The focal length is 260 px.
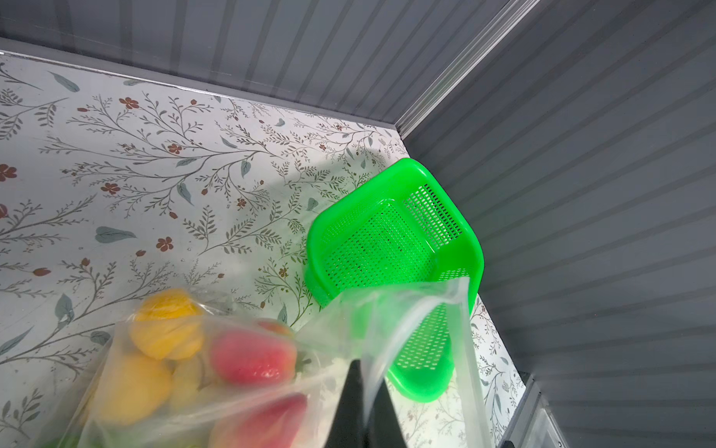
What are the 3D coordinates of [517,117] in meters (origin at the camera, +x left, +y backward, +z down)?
(-0.377, -0.607, -0.234)

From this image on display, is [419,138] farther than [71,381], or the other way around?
[419,138]

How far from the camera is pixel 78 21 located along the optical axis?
33.4 cm

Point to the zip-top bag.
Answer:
(413, 314)

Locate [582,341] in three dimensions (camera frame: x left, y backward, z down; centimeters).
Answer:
(-49.3, -55.9, 24.0)

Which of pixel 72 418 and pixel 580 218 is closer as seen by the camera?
pixel 72 418

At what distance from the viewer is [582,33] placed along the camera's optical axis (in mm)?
511

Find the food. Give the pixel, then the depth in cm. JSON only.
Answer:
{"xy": [168, 334], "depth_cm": 21.7}

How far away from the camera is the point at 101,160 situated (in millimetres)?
306

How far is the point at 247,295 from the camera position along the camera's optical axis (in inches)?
13.17

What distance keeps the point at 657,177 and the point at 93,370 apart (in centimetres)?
83.0

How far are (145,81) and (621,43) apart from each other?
2.653ft

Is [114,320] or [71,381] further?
[114,320]

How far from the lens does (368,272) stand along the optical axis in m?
0.467

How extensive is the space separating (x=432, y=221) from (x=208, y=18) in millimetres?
518

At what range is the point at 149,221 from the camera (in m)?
0.307

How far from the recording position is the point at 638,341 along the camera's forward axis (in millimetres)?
494

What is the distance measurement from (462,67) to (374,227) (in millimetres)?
470

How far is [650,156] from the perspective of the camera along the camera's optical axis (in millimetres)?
461
